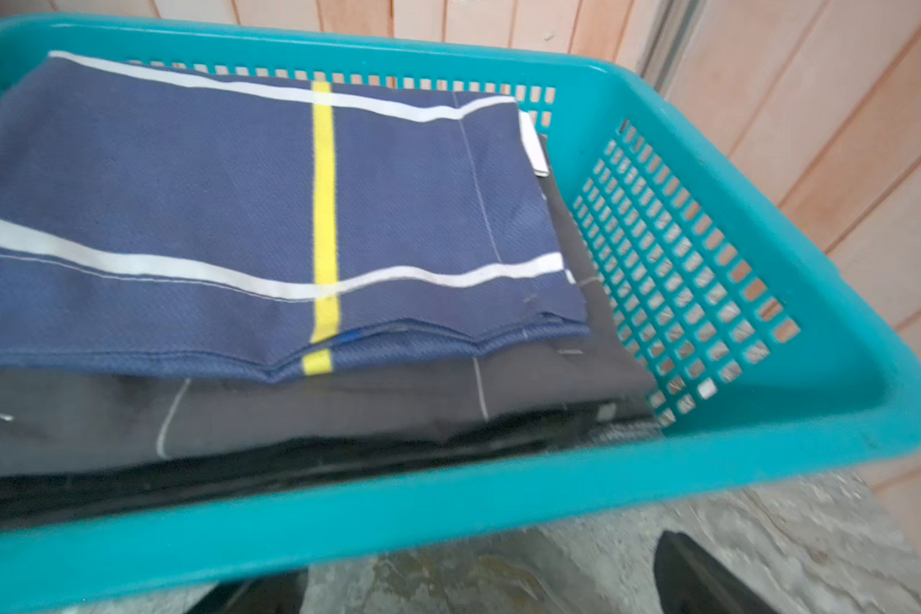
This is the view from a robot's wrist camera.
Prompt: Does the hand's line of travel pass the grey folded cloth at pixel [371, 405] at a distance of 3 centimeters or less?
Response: no

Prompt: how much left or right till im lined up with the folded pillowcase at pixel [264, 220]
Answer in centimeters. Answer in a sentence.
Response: I need to move sideways to line up with the folded pillowcase at pixel [264, 220], and the move is 9.5 centimeters to the left.

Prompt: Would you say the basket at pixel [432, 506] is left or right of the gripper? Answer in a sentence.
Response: Relative to the end effector, the basket at pixel [432, 506] falls on the left.

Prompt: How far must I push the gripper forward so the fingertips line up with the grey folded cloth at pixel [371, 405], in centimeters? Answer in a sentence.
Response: Looking down the gripper's axis, the fingertips are behind the grey folded cloth at pixel [371, 405] by 4.9 centimeters.

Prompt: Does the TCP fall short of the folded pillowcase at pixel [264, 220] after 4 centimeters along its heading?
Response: yes

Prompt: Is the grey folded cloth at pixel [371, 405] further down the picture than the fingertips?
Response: No.

